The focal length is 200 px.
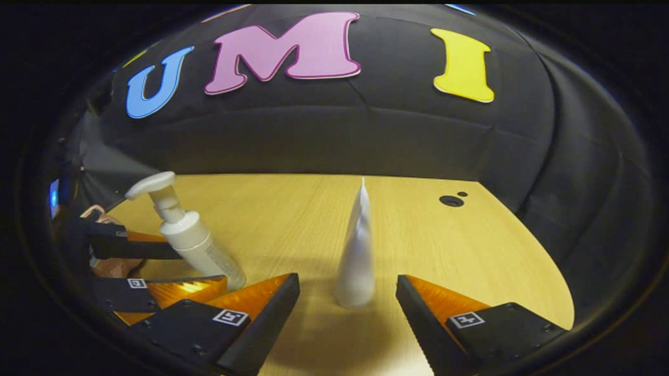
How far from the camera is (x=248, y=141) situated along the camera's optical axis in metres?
0.49

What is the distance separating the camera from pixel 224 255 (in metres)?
0.17

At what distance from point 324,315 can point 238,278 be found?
11.0cm

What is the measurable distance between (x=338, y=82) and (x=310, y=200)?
31.3 cm

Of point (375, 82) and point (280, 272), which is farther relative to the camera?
point (375, 82)

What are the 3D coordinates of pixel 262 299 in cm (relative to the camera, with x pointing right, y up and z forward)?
(-4.7, -7.5, 9.3)

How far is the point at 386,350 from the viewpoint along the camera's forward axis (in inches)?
4.26

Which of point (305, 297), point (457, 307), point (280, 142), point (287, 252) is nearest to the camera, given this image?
point (457, 307)

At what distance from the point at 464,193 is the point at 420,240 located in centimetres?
26.2

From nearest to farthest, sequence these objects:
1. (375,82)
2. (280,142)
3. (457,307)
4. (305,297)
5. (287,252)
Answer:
(457,307)
(305,297)
(287,252)
(375,82)
(280,142)

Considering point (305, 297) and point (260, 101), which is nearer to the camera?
point (305, 297)

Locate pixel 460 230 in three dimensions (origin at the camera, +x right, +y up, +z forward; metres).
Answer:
(0.220, -0.076, 0.278)

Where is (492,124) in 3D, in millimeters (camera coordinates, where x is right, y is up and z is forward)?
(430, 231, 360)

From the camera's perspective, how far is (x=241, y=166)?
54.8cm

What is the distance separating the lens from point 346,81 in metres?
0.37

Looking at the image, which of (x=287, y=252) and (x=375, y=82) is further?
(x=375, y=82)

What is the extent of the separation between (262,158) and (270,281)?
1.535ft

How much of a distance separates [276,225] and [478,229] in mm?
364

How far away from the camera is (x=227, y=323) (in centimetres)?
5.5

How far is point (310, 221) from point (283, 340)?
21.5cm

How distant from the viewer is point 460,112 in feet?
1.22

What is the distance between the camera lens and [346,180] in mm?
483

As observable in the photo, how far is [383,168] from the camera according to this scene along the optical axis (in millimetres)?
512
